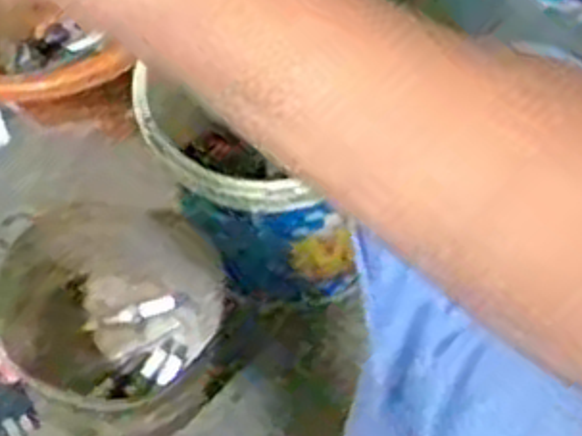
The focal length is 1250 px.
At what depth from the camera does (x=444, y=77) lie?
366 millimetres

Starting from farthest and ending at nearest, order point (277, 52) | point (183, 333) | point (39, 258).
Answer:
point (183, 333)
point (39, 258)
point (277, 52)

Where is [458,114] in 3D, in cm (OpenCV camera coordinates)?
(4.9, -3.1, 36.8)

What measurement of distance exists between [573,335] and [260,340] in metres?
0.534

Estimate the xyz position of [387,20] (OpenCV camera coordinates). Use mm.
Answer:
(28, -57, 361)

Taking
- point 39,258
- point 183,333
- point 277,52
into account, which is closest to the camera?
point 277,52

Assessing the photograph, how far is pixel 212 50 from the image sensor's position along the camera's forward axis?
35.0cm

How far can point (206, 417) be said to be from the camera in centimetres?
90.2

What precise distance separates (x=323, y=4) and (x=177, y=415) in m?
0.583

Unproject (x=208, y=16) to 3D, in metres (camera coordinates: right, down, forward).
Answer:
(-0.023, -0.055, 0.346)

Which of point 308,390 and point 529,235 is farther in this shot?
point 308,390

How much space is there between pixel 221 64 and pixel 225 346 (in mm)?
570

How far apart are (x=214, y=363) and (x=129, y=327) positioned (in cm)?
8.3

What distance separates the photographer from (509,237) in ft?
1.232

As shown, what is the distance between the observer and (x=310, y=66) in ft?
1.172

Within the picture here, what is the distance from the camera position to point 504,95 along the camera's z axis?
1.213 ft

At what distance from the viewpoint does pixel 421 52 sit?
1.194 ft

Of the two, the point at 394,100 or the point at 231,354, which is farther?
the point at 231,354

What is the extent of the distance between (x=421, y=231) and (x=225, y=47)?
0.081m

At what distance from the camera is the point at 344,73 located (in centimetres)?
36.0

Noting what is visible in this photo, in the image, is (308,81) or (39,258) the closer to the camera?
(308,81)

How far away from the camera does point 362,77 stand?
1.187 ft
